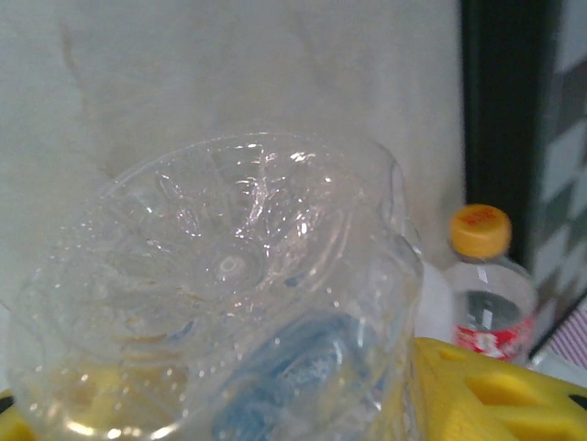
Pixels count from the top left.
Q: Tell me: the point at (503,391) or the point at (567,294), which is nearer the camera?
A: point at (503,391)
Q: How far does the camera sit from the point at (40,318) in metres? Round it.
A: 0.12
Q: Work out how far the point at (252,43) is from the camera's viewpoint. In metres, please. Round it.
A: 0.13
